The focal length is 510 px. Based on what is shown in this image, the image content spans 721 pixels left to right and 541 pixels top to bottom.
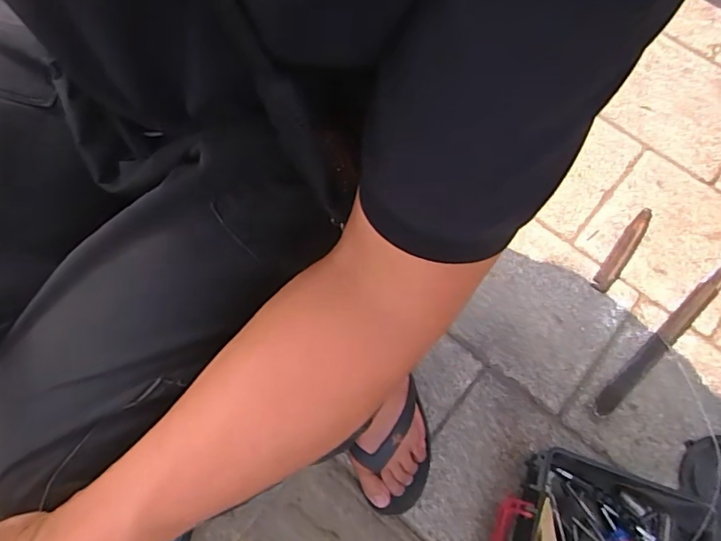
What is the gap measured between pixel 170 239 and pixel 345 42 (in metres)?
0.176

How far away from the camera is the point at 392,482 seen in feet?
2.271

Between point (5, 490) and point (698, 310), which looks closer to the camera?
point (5, 490)

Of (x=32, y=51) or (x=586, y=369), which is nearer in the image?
(x=32, y=51)

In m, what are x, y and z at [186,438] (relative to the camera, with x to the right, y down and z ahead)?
(-0.089, 0.086, 0.260)

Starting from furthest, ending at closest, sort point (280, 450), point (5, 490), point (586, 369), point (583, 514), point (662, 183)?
point (662, 183) > point (586, 369) > point (583, 514) > point (5, 490) > point (280, 450)

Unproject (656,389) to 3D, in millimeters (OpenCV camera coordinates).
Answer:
(447, 180, 779)

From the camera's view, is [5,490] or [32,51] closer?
[5,490]

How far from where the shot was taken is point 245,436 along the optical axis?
258mm

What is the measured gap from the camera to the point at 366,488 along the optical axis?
692mm

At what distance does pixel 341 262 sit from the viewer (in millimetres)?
276

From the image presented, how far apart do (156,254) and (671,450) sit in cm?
75.0

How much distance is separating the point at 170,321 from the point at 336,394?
0.415ft

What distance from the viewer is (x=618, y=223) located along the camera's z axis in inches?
33.88

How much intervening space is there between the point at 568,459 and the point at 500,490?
103 millimetres

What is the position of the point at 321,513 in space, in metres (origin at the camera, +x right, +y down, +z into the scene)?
(-0.054, 0.332, 0.702)

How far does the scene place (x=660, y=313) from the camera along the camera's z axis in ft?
2.659

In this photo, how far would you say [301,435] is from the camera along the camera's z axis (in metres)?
0.255

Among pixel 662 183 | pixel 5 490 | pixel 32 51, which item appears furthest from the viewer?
pixel 662 183

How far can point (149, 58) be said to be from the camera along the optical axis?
0.308 metres

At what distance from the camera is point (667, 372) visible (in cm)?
77.3

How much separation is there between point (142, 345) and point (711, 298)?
2.836 ft
